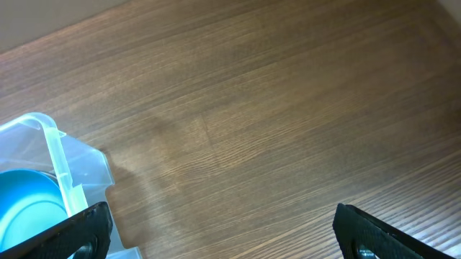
### Distance from the jaw tips to the blue bowl located at x=32, y=211 along the approach axis?
(1) 0.184 m (2) 0.087 m
(1)

### can u tell if the blue bowl located at x=32, y=211 is left or right of gripper
(1) right (2) left
(2)

### Need the left-right offset of the container located at x=39, y=150 wrt the fingertips.
(1) 0.257 m left (2) 0.257 m right
(1)

### Tell me how much farther the gripper must advance to line up with the container located at x=39, y=150.
(1) 0.062 m (2) 0.199 m (3) 0.111 m
(2)

